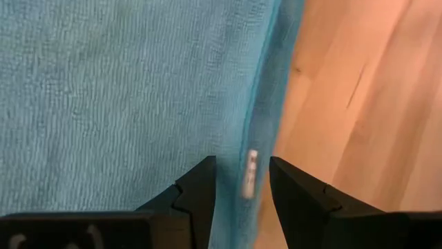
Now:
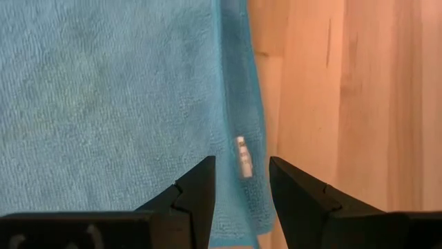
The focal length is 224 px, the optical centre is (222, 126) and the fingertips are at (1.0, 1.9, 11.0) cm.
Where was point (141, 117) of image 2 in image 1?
[149, 88]
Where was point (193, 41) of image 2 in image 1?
[236, 26]
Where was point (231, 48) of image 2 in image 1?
[271, 49]
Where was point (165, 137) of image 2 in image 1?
[168, 120]
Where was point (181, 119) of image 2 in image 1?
[193, 106]
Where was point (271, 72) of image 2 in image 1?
[297, 90]
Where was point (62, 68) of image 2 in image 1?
out of view
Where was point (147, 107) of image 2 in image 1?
[159, 78]
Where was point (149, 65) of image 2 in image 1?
[179, 32]
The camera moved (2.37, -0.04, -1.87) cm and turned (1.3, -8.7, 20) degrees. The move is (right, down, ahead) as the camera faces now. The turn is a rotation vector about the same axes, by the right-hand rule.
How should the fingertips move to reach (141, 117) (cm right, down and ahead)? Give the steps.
In image 1: (149, 88)
Lens distortion: small
Without the rotation = (149, 88) rotated by (-1.3, 8.7, -20) degrees = (177, 115)
Disparity in x = 177 - 141 = 36 px
Pixels from centre = 177 - 222 = -45 px
Depth = (focal length * move right - pixels from centre * move ahead) / disparity = (224 * 2.37 - (-45) * (-1.87)) / 36 = (530.88 - 84.15) / 36 = 446.73 / 36 = 12.4 cm
Right of the camera = (x - centre x) * depth / focal length = (141 - 222) * 12.4 / 224 = -4.5 cm
Down from the camera = (y - centre y) * depth / focal length = (117 - 126) * 12.4 / 224 = -0.5 cm
From the fingertips = (right, down, depth) - fingertips = (-4.5, -0.5, 12.4) - (1.0, 1.9, 11.0) = (-5.5, -2.4, 1.4) cm
If I closed now, would that point be between the fingertips? no
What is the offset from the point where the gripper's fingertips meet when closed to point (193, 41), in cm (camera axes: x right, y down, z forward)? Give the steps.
In image 1: (236, 26)
Lens distortion: small
Without the rotation = (236, 26) rotated by (-1.3, 8.7, -20) degrees = (235, 26)
Disparity in x = 235 - 193 = 42 px
Pixels from centre = 235 - 222 = 13 px
Depth = (focal length * move right - pixels from centre * move ahead) / disparity = (224 * 2.37 - 13 * (-1.87)) / 42 = (530.88 - (-24.31)) / 42 = 555.19 / 42 = 13.2 cm
Right of the camera = (x - centre x) * depth / focal length = (193 - 222) * 13.2 / 224 = -1.7 cm
Down from the camera = (y - centre y) * depth / focal length = (41 - 126) * 13.2 / 224 = -5.0 cm
From the fingertips = (right, down, depth) - fingertips = (-1.7, -5.0, 13.2) - (1.0, 1.9, 11.0) = (-2.7, -6.9, 2.2) cm
If I closed now, would that point be between the fingertips? no
